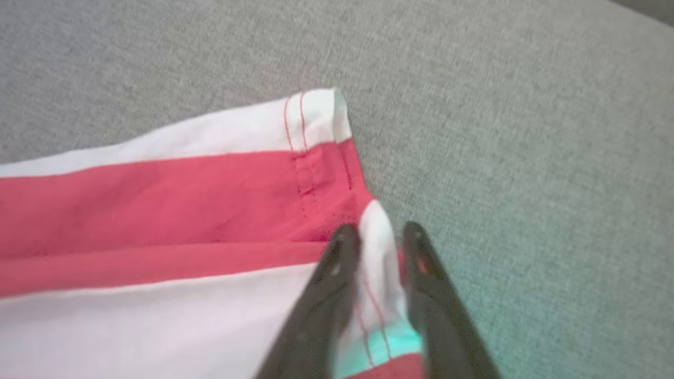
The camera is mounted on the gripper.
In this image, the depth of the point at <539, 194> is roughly 12.0 centimeters.
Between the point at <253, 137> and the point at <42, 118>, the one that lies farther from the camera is the point at <42, 118>.
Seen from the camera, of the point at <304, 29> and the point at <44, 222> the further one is the point at <304, 29>.
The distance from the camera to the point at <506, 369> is 11.2 centimeters.
